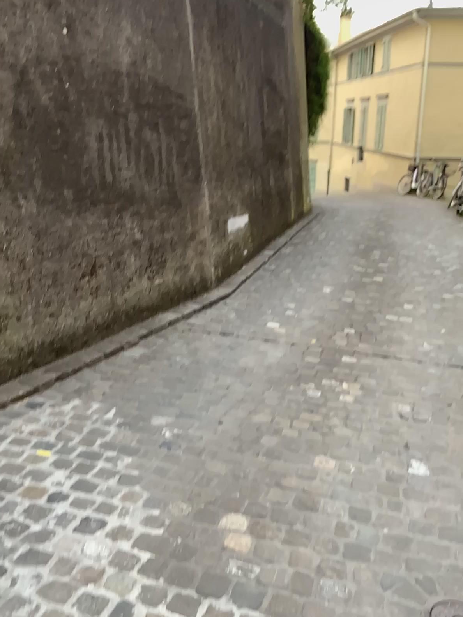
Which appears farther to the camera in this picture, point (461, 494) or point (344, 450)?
point (344, 450)

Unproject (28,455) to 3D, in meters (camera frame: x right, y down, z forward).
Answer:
(-0.82, 0.59, 2.52)

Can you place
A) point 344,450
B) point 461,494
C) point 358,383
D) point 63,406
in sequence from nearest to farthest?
1. point 461,494
2. point 344,450
3. point 63,406
4. point 358,383

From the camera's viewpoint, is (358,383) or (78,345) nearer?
(358,383)

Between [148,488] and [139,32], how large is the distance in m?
3.11

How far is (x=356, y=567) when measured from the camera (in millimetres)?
1977

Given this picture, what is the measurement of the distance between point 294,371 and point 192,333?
2.90ft

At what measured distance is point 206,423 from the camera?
2.89 m

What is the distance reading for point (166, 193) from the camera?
4.57 m

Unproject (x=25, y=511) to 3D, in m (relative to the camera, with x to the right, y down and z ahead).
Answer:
(-0.71, 0.70, 2.16)

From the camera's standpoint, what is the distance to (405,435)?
9.37 ft

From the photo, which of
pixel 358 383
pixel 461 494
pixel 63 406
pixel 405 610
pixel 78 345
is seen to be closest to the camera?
pixel 405 610

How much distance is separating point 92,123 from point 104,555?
2.61m

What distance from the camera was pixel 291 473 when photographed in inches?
98.3

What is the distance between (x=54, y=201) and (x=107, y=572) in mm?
2168

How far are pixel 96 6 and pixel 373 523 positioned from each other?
324cm

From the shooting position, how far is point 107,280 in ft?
12.9

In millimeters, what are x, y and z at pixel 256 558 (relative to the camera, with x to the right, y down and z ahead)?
(79, 785, 1991)

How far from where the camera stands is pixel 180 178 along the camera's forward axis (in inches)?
188

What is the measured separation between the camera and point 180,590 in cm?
184

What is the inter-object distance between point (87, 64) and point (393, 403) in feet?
8.48

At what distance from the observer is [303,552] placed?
2031 mm
